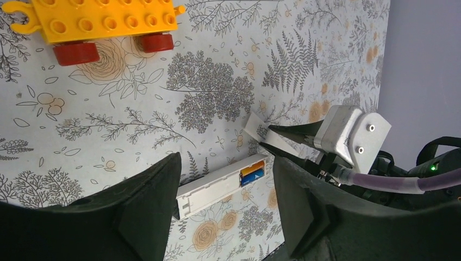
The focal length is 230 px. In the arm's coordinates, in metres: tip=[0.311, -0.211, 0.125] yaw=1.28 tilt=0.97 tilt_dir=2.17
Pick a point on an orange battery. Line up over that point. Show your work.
Orange battery: at (256, 166)
Going straight down, the gripper lands at: (151, 136)
Offset right in the image ≈ 0.138 m
Offset up in the image ≈ -0.055 m
Image right, in the arm's axes = (cos(yaw), sin(yaw)) = (cos(1.28), sin(1.28)) = (0.287, 0.958)
Image up, in the arm's axes = (-sin(yaw), cos(yaw)) = (-0.958, 0.287)
Move = offset right * image right + offset up * image up = 0.138 * (0.287, 0.958) + (-0.055) * (-0.958, 0.287) = (0.092, 0.116) m
Target = tip + move = (0.311, -0.211) + (0.092, 0.116) = (0.403, -0.095) m
Distance to move = sqrt(0.092^2 + 0.116^2) = 0.148 m
Lined up to begin with (within 0.02 m)? 0.148 >= 0.02, so no
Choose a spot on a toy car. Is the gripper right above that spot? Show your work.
Toy car: at (71, 21)
Going straight down, the gripper lands at: (151, 136)
Offset right in the image ≈ -0.063 m
Offset up in the image ≈ 0.090 m
Image right, in the arm's axes = (cos(yaw), sin(yaw)) = (cos(1.28), sin(1.28)) = (0.287, 0.958)
Image up, in the arm's axes = (-sin(yaw), cos(yaw)) = (-0.958, 0.287)
Move = offset right * image right + offset up * image up = -0.063 * (0.287, 0.958) + 0.090 * (-0.958, 0.287) = (-0.104, -0.035) m
Target = tip + move = (0.311, -0.211) + (-0.104, -0.035) = (0.207, -0.246) m
Distance to move = sqrt((-0.104)^2 + (-0.035)^2) = 0.110 m
Lined up (within 0.02 m)? 0.110 >= 0.02, so no
